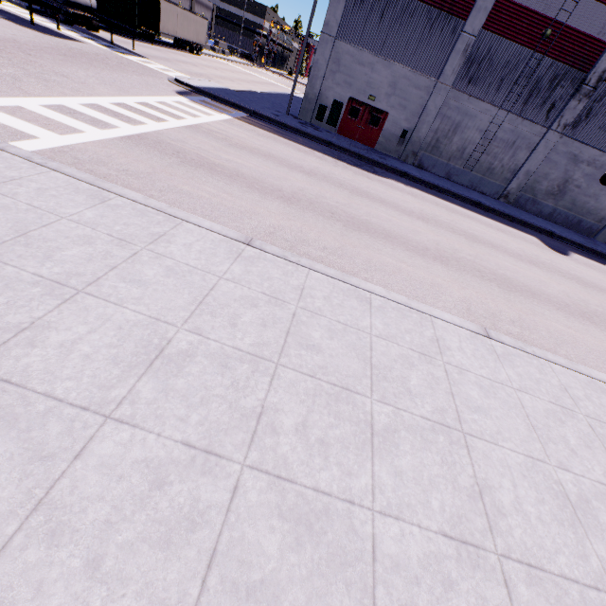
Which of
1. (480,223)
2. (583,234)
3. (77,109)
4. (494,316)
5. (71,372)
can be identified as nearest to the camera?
(71,372)

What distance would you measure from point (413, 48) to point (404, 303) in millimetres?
21147

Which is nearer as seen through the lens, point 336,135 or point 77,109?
point 77,109

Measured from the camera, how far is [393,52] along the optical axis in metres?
19.2

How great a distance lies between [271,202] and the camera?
8484 millimetres

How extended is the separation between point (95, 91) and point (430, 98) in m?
19.2

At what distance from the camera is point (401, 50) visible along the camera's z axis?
62.6 feet

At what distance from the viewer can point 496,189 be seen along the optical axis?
22.5 metres

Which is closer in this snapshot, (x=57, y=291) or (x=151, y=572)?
(x=151, y=572)

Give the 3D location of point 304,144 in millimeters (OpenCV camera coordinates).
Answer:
(77, -8653, 16531)

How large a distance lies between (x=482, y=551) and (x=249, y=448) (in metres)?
2.34

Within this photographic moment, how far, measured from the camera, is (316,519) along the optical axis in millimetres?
2559

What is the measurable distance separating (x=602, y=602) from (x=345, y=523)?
2547 mm

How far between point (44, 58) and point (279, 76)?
6916cm

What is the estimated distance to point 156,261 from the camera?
4.48m

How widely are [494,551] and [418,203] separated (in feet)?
46.0

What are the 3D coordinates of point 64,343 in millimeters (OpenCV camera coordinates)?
(-2395, 405, 3047)

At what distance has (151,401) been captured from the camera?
9.42 feet

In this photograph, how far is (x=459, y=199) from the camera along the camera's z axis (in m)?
18.6

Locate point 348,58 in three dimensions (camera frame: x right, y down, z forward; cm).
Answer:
(299, -1593, 1972)

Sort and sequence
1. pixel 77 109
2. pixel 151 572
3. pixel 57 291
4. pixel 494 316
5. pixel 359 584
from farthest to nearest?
pixel 77 109 > pixel 494 316 > pixel 57 291 > pixel 359 584 > pixel 151 572

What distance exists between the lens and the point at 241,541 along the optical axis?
2.29 metres

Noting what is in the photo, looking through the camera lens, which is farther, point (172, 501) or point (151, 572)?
point (172, 501)
